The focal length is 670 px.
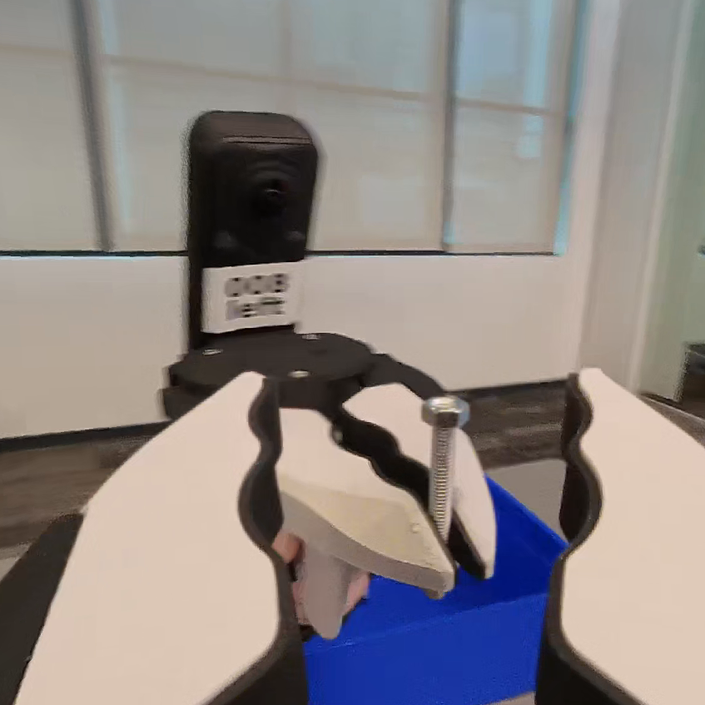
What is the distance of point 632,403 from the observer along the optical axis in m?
0.11

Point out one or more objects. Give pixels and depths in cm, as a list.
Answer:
- bolt [442, 468]: 15.5 cm
- bin [425, 650]: 43.7 cm

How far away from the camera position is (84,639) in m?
0.07

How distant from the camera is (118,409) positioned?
291.7 centimetres

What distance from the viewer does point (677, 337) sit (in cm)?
359.3

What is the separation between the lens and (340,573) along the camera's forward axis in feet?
0.59

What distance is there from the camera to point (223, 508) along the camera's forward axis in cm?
9.3

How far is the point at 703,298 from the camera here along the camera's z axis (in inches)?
161.00
